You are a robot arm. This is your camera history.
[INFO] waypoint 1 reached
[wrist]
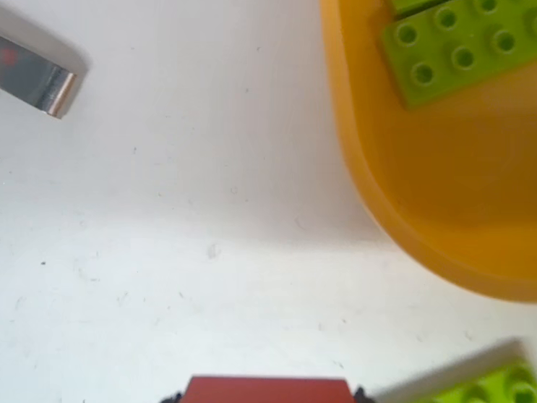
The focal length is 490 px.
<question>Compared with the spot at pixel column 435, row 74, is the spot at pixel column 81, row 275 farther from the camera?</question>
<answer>yes</answer>
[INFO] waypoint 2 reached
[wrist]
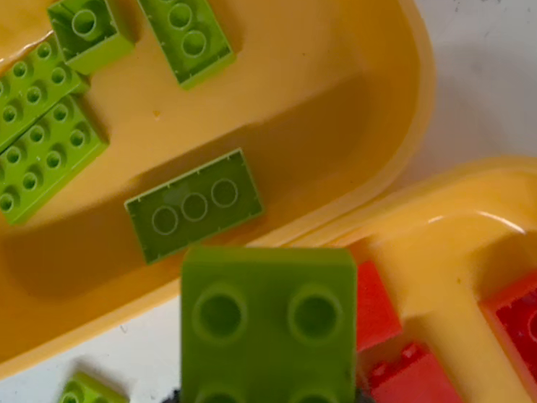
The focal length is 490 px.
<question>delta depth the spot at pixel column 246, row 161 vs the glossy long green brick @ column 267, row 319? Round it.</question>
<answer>about 15 centimeters</answer>
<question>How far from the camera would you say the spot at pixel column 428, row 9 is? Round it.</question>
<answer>about 24 centimeters</answer>
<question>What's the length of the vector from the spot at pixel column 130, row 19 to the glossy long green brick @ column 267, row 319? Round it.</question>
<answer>about 21 centimeters</answer>
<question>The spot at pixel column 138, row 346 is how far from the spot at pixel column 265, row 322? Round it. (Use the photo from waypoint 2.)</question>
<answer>about 19 centimeters</answer>
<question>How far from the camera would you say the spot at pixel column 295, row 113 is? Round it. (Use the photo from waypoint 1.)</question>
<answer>about 20 centimeters</answer>
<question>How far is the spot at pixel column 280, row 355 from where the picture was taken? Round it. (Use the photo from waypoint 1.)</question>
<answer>about 20 centimeters</answer>
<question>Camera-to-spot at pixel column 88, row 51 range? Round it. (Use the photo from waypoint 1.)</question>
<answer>about 22 centimeters</answer>
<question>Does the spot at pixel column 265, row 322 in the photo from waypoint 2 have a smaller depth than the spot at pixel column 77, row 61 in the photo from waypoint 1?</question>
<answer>yes</answer>
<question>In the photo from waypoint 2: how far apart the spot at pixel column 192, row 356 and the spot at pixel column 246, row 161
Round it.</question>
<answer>about 15 centimeters</answer>
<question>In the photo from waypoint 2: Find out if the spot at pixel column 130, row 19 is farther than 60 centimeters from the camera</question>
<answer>no</answer>
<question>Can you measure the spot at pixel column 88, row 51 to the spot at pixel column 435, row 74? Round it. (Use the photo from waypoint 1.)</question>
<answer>about 15 centimeters</answer>
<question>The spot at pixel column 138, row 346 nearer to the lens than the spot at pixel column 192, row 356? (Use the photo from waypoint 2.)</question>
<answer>no</answer>
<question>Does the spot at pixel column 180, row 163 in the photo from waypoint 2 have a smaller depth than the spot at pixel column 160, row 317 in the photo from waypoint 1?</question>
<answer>no</answer>
